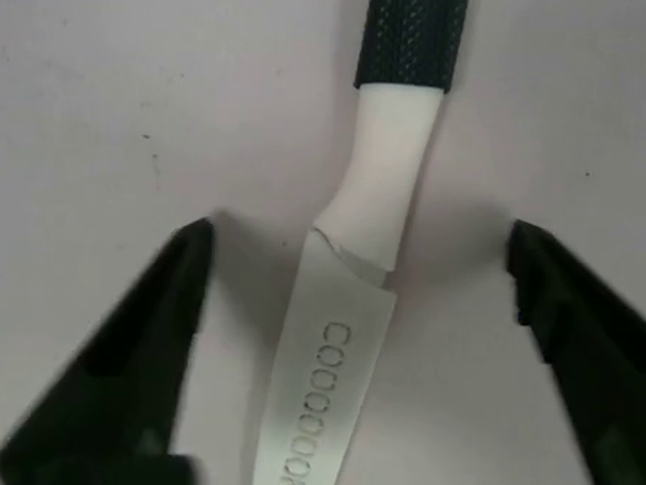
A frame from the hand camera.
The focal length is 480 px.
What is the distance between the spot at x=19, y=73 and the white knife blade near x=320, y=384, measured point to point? 102 millimeters
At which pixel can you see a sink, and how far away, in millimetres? I can't find the sink in this picture.
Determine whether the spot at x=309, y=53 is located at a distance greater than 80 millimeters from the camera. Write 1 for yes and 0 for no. 1
